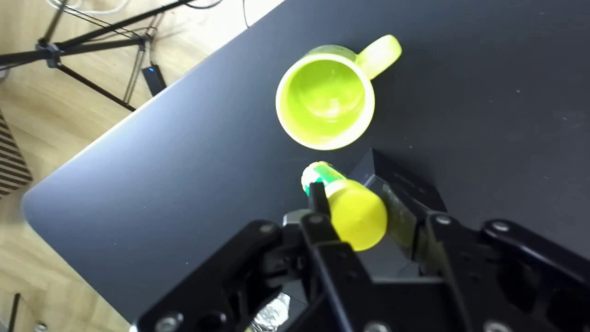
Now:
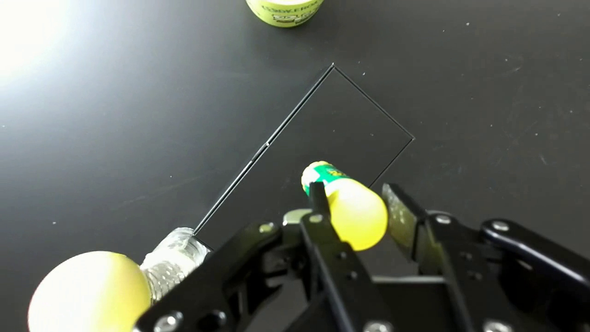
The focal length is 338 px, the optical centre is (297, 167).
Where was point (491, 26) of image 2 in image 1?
[541, 87]
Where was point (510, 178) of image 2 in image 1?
[565, 218]
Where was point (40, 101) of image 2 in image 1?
[162, 187]
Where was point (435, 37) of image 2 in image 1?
[478, 105]
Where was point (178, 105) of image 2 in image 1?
[255, 183]
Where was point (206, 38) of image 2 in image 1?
[269, 133]
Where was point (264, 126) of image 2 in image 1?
hidden
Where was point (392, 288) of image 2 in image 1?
on the gripper
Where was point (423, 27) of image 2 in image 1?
[465, 98]
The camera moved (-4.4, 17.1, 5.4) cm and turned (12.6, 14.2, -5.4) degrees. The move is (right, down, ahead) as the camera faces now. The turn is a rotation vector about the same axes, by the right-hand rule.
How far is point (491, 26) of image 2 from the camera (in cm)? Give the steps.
In image 1: (541, 87)
Lens distortion: small
Without the rotation = (541, 87) rotated by (-12.6, -14.2, 5.4) degrees = (430, 184)
Disparity in y = 184 - 26 = 158 px
Pixels from centre = 184 - 167 = 17 px
Depth = (focal length * move down - pixels from centre * move ahead) / disparity = (338 * 17.1 - 17 * 5.4) / 158 = (5779.8 - 91.8) / 158 = 5688 / 158 = 36.0 cm
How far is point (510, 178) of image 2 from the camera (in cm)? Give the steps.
In image 1: (565, 218)
Lens distortion: small
Without the rotation = (565, 218) rotated by (-12.6, -14.2, 5.4) degrees = (452, 304)
Disparity in y = 304 - 178 = 126 px
Pixels from centre = 304 - 167 = 137 px
Depth = (focal length * move down - pixels from centre * move ahead) / disparity = (338 * 17.1 - 137 * 5.4) / 126 = (5779.8 - 739.8) / 126 = 5040 / 126 = 40.0 cm
